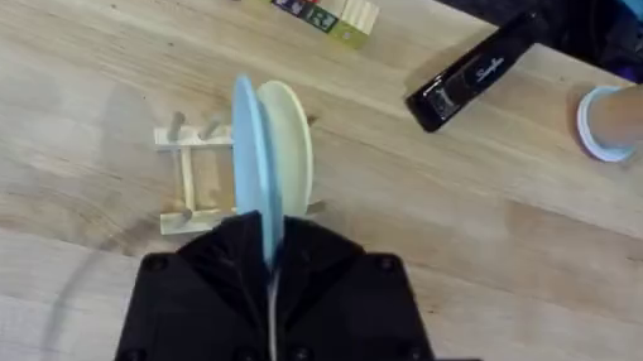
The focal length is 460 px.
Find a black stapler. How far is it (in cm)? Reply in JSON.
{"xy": [478, 66], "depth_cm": 39.3}
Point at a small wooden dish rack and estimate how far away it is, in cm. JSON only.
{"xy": [188, 188], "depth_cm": 36.5}
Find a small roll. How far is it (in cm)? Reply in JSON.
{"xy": [613, 116], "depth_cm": 46.0}
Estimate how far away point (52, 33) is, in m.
0.36
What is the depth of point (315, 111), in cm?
41.4
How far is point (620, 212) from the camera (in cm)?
49.8
